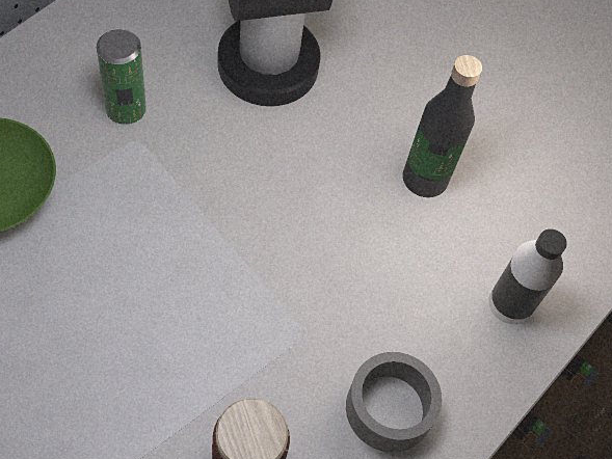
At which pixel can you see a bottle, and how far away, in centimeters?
(528,277), 106.1 centimeters

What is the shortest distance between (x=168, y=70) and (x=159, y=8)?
0.358 feet

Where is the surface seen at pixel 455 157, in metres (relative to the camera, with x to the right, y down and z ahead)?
(0.179, -0.087, 1.160)

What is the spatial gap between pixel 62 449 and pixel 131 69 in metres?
0.446

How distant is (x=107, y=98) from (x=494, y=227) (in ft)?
1.681

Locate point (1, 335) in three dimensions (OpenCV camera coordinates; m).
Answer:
(-0.346, 0.121, 1.090)

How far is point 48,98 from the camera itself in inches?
49.30

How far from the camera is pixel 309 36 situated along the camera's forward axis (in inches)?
51.06

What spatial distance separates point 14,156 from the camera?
119.6 centimetres

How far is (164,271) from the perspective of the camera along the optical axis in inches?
45.20

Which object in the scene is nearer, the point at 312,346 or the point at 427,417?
the point at 427,417

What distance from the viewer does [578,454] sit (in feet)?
6.056

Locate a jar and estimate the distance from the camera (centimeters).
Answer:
(249, 446), 95.9 centimeters

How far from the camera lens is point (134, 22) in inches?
52.20

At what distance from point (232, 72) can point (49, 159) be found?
26.3 centimetres

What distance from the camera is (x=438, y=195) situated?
1236mm

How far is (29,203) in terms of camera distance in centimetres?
116.4
